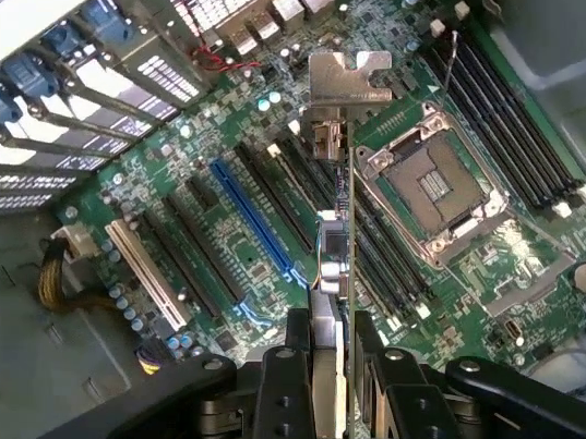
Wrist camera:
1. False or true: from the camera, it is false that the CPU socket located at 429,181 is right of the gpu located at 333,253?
false
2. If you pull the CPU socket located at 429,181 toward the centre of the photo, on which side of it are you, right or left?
left
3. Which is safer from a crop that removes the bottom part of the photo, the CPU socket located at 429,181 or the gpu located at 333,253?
the CPU socket
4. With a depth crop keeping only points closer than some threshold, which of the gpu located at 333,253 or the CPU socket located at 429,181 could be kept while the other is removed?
the gpu
